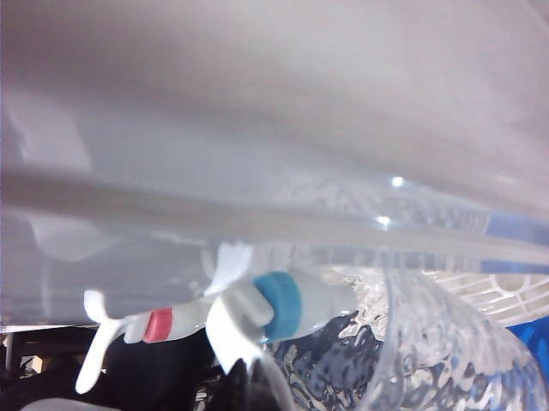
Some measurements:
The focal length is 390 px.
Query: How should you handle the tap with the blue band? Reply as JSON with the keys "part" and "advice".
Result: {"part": "white lever", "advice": "move it gently and avoid forcing it"}
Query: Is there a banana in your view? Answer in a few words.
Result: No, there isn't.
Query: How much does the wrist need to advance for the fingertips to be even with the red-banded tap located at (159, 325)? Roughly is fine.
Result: That'd be 8 cm.
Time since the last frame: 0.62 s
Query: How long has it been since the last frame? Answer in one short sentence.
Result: It has been 0.62 s since the last frame.
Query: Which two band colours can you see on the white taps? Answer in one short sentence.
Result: One has a red band and the other has a blue band.
